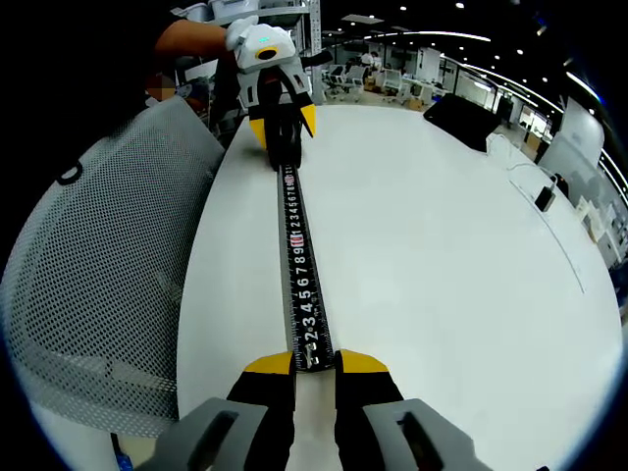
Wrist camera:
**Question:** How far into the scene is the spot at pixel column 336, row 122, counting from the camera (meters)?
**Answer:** Roughly 0.395 m.

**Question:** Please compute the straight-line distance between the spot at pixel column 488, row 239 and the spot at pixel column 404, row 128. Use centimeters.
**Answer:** Around 33.8 cm.

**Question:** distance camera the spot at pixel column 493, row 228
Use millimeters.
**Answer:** The spot at pixel column 493, row 228 sits about 199 mm away.

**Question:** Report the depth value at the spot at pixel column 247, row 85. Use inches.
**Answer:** Depth: 8.7 in.

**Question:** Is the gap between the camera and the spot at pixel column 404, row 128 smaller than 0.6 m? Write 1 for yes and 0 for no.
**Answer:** 1

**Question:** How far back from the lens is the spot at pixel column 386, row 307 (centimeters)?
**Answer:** Depth: 14.8 cm.

